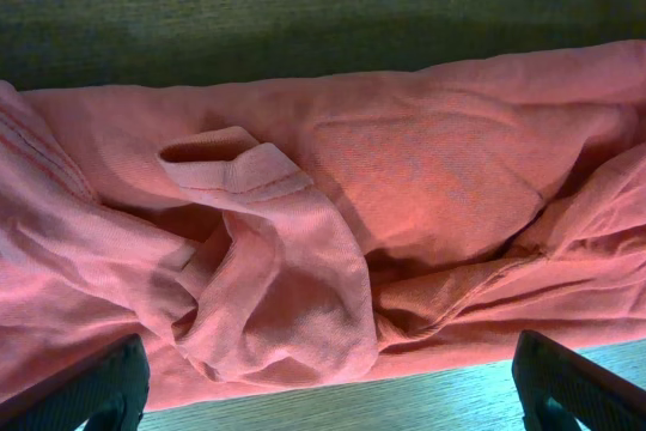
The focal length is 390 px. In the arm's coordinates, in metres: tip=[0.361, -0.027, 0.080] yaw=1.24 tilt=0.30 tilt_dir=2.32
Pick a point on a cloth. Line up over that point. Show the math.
Cloth: at (330, 228)
Spot straight below the gripper: (309, 274)
Gap right in the image ~ 0.006 m
Gap up in the image ~ 0.020 m
Image right, in the arm's axes = (cos(yaw), sin(yaw)) = (cos(1.24), sin(1.24)) = (0.325, 0.946)
Image up, in the arm's axes = (-sin(yaw), cos(yaw)) = (-0.946, 0.325)
Move = gap right * image right + gap up * image up = 0.006 * (0.325, 0.946) + 0.020 * (-0.946, 0.325) = (-0.017, 0.012) m
Goal = tip + move = (0.361, -0.027) + (-0.017, 0.012) = (0.344, -0.015) m
Distance to move = sqrt((-0.017)**2 + 0.012**2) = 0.021 m
Lined up before the move (within 0.02 m)? 0.021 >= 0.02, so no
